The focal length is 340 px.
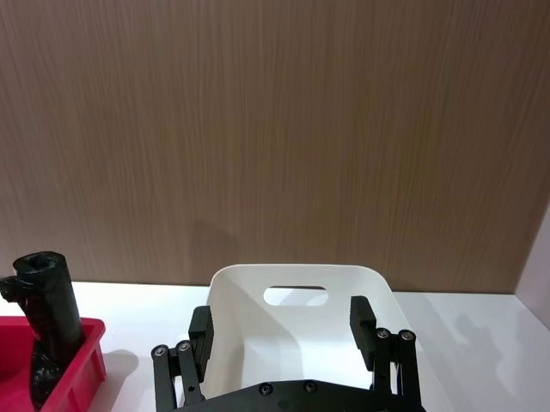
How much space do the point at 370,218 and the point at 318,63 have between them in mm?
229

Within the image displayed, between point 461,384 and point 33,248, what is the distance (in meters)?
0.638

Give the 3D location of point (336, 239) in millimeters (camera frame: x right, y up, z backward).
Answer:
(95, -51, -515)

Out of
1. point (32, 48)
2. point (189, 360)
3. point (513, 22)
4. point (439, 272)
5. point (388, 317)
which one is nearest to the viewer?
point (189, 360)

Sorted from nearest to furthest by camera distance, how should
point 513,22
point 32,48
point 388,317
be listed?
point 388,317 → point 513,22 → point 32,48

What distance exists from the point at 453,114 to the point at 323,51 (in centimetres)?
18.6

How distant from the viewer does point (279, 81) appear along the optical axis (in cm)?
42.3

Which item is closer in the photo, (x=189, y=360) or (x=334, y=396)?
(x=334, y=396)

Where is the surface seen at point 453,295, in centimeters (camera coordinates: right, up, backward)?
(29.1, -14.5, -54.5)

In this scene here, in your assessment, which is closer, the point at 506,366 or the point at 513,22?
the point at 513,22

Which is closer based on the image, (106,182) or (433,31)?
(433,31)

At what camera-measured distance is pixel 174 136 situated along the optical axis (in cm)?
45.6

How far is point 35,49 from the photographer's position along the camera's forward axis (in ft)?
1.362

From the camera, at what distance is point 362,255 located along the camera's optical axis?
1.725 ft

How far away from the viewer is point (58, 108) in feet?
1.457

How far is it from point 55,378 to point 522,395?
0.511 meters

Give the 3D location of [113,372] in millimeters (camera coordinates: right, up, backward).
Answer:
(-191, -199, -402)

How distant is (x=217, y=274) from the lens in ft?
1.271

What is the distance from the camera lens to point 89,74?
16.74 inches

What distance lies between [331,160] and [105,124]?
12.15 inches

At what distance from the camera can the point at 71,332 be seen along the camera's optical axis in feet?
1.097

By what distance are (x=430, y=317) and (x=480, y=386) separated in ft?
0.377

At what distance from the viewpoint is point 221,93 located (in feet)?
1.412
